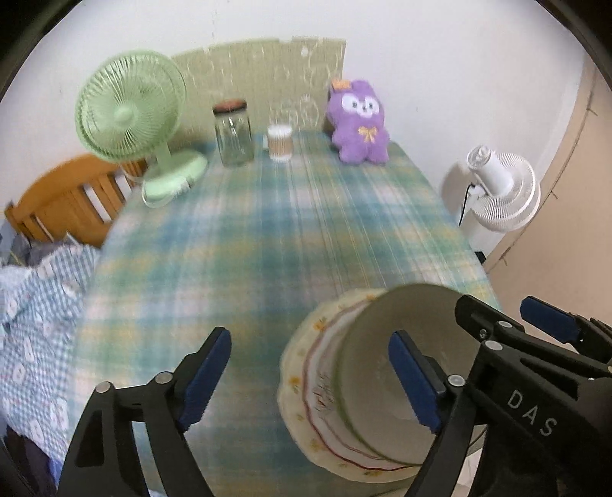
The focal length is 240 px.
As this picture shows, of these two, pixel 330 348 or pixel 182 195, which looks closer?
pixel 330 348

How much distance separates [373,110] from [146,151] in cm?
48.0

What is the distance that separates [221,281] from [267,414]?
182 millimetres

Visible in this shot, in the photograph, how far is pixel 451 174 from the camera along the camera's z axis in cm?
70.4

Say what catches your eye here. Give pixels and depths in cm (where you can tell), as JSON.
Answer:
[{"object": "purple plush", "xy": [360, 126], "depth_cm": 43.4}, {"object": "green desk fan", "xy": [130, 115]}, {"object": "cotton-swab cup", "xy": [280, 142], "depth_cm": 44.3}, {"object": "green-rimmed beige bowl", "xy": [386, 367]}, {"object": "glass jar", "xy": [233, 134]}]

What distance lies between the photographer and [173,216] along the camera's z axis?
380mm

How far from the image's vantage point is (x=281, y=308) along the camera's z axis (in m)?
0.289

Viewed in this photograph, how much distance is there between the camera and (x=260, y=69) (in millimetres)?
393

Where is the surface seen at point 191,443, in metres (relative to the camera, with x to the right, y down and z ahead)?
(-0.133, 0.199, 0.185)

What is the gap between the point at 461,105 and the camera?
474 mm

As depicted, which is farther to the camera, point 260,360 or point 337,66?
point 337,66

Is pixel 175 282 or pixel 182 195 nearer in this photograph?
pixel 175 282

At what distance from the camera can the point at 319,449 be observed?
162 millimetres

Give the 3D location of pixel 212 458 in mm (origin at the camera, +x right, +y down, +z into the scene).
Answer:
(-105, 211, 178)

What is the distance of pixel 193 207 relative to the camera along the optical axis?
1.290 ft

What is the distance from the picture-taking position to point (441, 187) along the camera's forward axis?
760 mm

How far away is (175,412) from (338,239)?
0.324m

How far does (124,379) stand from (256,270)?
25.1cm
